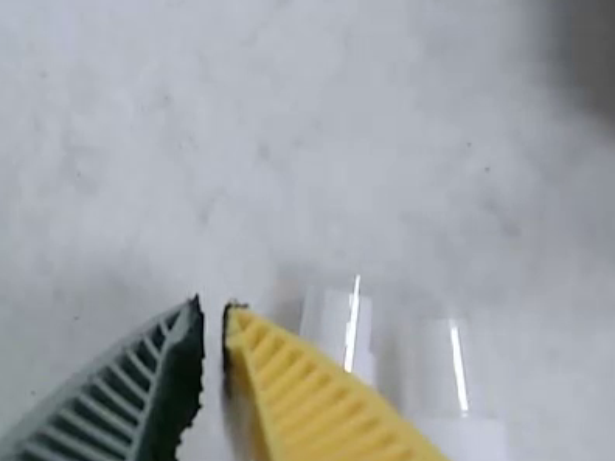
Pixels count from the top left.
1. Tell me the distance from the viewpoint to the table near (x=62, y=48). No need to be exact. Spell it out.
nineteen centimetres
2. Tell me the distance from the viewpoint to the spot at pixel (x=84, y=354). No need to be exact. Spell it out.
sixteen centimetres
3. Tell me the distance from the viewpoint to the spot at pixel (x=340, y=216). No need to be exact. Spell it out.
eighteen centimetres
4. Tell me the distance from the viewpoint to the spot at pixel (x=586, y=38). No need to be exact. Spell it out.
twenty centimetres
